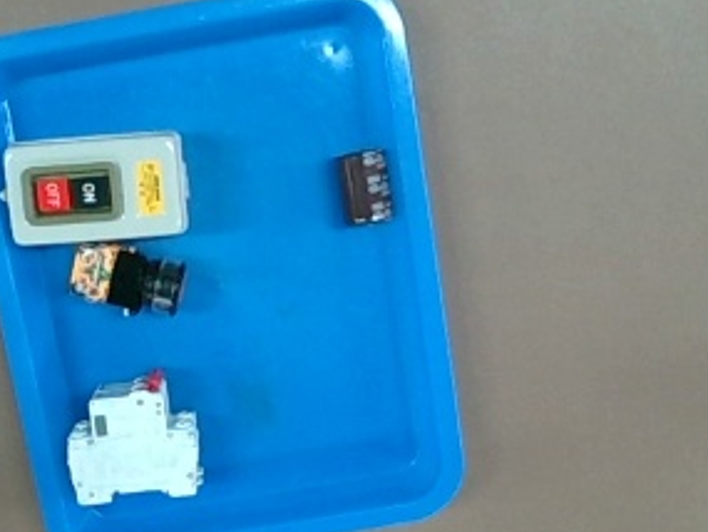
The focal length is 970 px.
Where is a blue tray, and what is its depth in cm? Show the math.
Location: (304, 349)
Opposite edges: (0, 314), (433, 237)
Span in pixels = √((433 − 0)² + (314 − 237)²) = 440 px
Actual span ≈ 26.5 cm
Distance = focal length × actual span / span in pixels = 970 × 26.5 / 440 = 58.4 cm
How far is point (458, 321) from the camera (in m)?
0.609
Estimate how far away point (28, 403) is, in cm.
59.4
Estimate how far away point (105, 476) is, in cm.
59.0
